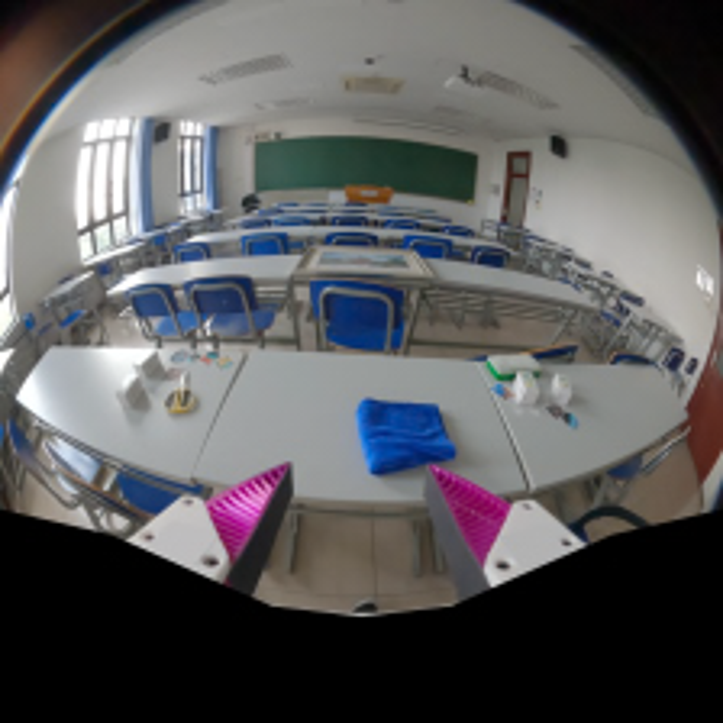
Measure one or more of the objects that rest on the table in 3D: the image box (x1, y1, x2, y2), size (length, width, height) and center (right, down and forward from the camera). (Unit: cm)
- blue folded towel: [355, 397, 455, 474], [16.3, 14.1, 3.9], [7.7, 13.3, 49.9] cm

